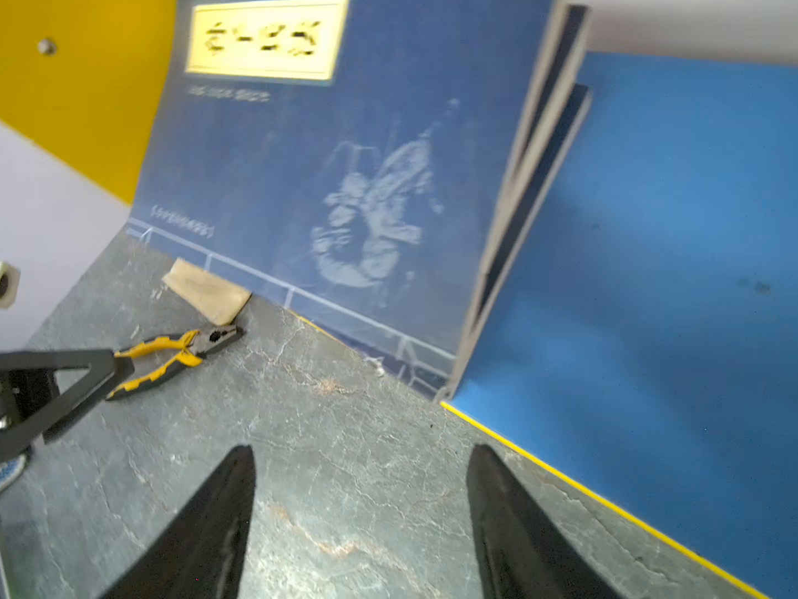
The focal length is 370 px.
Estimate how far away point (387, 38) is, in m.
0.137
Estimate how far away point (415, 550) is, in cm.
26.5
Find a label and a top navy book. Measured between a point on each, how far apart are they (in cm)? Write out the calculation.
Label: at (263, 38), depth: about 16.8 cm
Top navy book: at (340, 123), depth: about 14.3 cm
Gap across the image: about 5.7 cm
Depth gap = 16.8 - 14.3 = 2.5 cm
Distance = sqrt(gap across the image^2 + depth gap^2) = sqrt(5.7^2 + 2.5^2) = 6.2 cm
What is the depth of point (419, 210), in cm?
12.4
